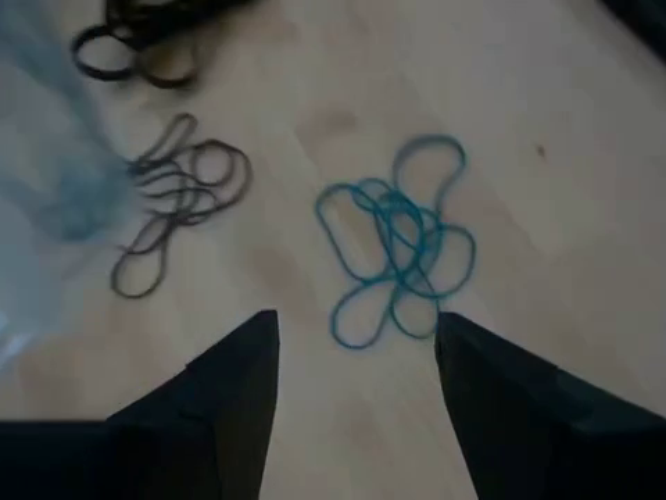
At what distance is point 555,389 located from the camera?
6.7 centimetres

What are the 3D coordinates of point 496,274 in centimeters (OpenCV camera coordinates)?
(9.4, 1.4, 26.6)

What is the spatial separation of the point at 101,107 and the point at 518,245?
0.337m

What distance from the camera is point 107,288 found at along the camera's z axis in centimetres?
31.5

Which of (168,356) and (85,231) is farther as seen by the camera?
(85,231)

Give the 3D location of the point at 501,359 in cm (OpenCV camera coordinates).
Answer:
(2.8, 1.8, 7.7)

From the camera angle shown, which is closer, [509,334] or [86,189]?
[509,334]

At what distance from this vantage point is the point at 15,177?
362 millimetres

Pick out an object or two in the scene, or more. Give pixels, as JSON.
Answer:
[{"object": "teal bands", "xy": [396, 236]}]

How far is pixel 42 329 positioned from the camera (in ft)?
1.035

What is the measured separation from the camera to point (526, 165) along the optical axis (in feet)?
0.919

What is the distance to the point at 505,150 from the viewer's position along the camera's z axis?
28.6 cm

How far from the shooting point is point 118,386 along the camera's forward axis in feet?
0.957

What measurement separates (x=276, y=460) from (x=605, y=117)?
0.284 metres

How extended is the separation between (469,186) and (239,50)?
0.210m

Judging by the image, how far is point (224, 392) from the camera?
6.5 cm

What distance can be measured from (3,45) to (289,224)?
14.08 inches
